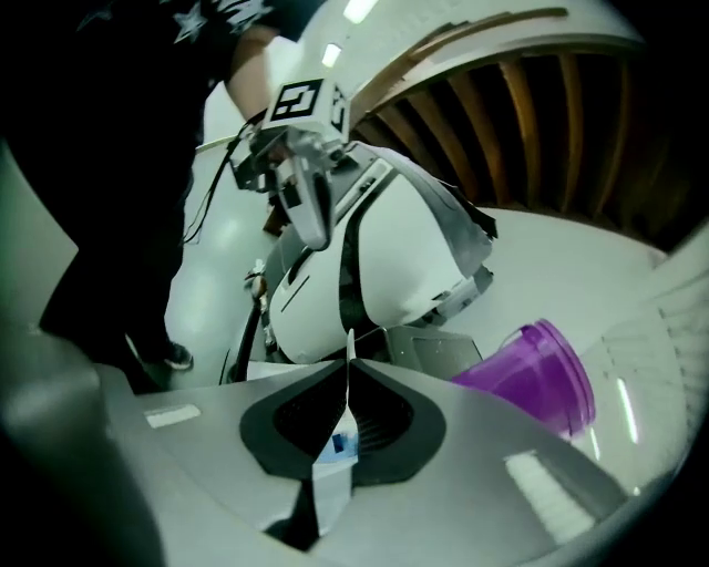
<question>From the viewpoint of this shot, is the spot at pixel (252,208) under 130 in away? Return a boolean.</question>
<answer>true</answer>
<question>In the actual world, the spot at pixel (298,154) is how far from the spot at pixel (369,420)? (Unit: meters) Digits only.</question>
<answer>0.228</answer>
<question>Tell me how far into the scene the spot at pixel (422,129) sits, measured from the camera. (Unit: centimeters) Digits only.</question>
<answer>93.2</answer>
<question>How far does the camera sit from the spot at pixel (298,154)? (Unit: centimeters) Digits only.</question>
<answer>14.5</answer>
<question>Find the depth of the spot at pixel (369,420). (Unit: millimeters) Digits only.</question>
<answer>78</answer>
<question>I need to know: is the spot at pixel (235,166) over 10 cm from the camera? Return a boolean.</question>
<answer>true</answer>
